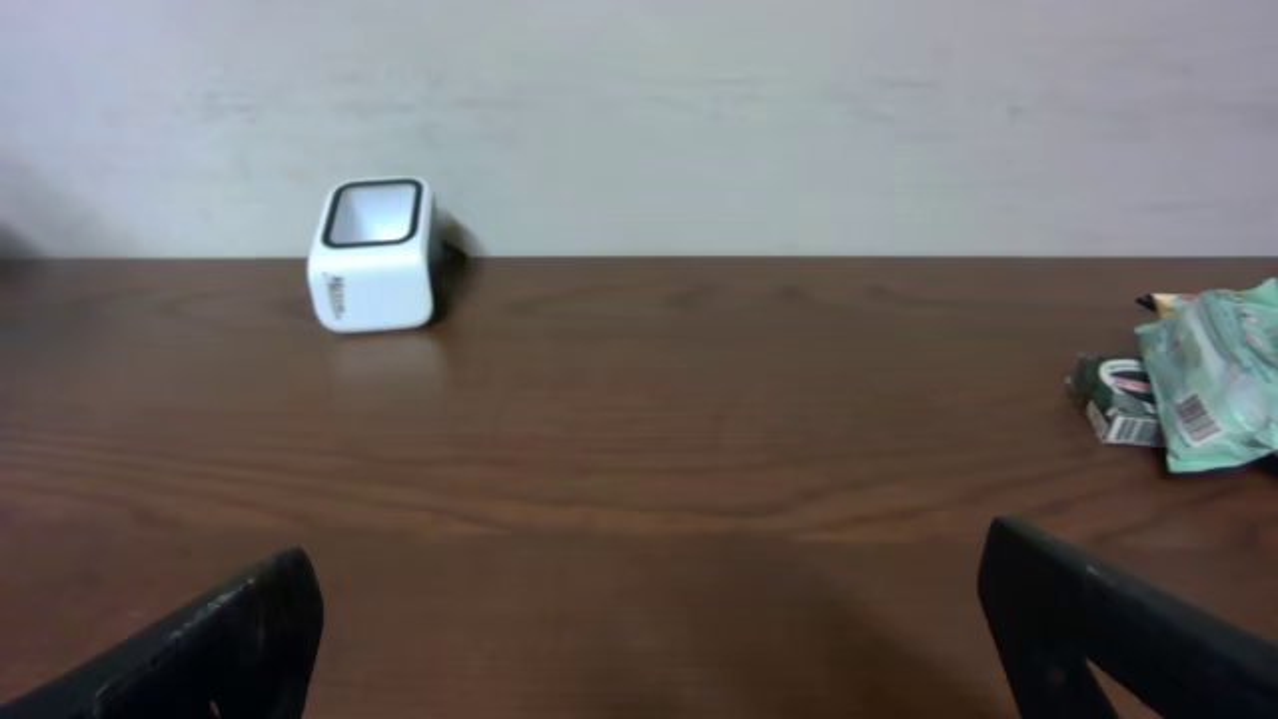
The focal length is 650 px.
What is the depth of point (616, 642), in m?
0.272
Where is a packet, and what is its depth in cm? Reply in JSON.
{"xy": [1209, 370], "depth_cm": 33.6}
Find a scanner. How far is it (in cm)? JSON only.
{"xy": [374, 254], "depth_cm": 46.8}
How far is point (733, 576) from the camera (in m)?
0.300
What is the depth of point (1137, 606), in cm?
7.0
